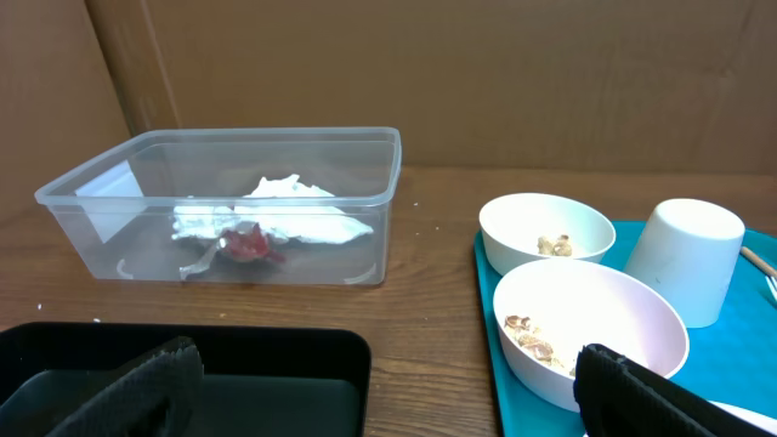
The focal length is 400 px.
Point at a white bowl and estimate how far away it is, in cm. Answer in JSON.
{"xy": [525, 216], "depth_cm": 42.4}
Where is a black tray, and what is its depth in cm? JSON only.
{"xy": [287, 375], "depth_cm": 28.2}
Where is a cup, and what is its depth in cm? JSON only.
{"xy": [686, 250], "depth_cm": 29.4}
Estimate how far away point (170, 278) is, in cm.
38.1
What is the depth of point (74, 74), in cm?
57.5
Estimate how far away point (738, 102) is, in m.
0.517
